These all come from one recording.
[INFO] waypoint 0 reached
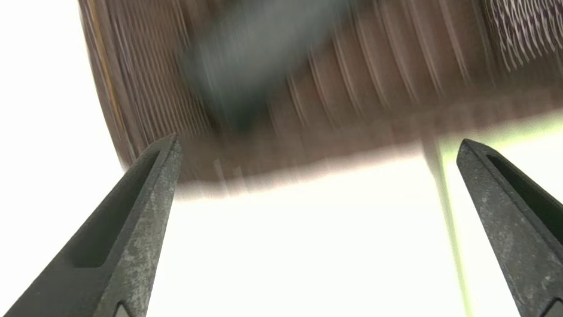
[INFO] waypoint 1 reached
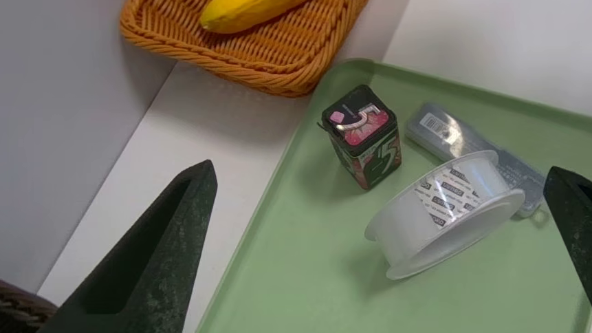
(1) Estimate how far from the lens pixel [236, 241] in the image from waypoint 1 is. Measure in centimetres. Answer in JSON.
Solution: {"answer_cm": 39.2}
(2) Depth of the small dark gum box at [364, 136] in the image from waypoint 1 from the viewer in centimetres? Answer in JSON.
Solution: {"answer_cm": 30.4}
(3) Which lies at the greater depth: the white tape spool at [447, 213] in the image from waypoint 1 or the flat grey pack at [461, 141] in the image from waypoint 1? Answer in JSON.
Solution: {"answer": "flat grey pack"}
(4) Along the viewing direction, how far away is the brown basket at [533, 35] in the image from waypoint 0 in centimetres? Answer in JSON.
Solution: {"answer_cm": 25.8}
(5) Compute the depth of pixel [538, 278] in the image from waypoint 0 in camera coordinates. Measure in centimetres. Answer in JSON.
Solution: {"answer_cm": 8.3}
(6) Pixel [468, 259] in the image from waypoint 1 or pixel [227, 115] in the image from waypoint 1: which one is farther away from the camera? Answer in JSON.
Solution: {"answer": "pixel [227, 115] in the image from waypoint 1"}
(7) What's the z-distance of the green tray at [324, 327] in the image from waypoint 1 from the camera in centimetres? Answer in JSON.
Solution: {"answer_cm": 33.8}
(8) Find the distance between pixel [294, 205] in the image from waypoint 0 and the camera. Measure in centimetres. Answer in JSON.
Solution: {"answer_cm": 30.5}
